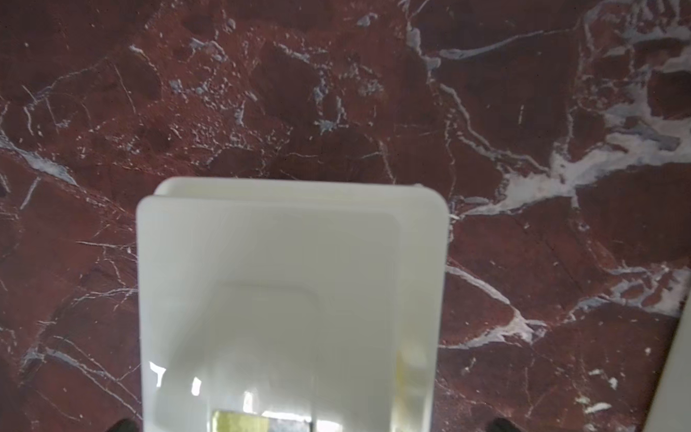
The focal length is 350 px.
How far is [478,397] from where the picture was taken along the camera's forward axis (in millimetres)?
189

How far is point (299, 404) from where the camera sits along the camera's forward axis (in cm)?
9.6

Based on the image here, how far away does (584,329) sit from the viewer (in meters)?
0.186

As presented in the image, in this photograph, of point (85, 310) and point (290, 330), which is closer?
point (290, 330)

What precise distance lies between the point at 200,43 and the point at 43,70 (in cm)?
9.1

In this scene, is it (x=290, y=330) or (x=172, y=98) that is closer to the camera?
(x=290, y=330)

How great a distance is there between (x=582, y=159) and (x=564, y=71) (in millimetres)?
39

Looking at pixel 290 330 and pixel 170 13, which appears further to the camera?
pixel 170 13

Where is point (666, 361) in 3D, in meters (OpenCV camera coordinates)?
(0.156, 0.067, 0.184)

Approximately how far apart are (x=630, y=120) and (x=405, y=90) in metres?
0.103

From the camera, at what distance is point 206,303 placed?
93mm

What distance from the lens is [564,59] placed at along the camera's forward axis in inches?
6.97

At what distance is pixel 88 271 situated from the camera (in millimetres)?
187

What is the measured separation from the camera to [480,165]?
0.181m

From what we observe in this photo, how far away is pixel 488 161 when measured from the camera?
7.11 inches

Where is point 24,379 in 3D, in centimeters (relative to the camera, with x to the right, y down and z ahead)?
(-19.9, 9.5, 19.2)

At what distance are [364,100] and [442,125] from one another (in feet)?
0.131

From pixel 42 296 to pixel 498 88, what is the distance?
0.272 meters

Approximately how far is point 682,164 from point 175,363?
0.228 m

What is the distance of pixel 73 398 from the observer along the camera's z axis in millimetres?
193

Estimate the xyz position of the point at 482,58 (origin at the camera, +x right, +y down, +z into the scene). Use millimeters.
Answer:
(63, -68, 177)
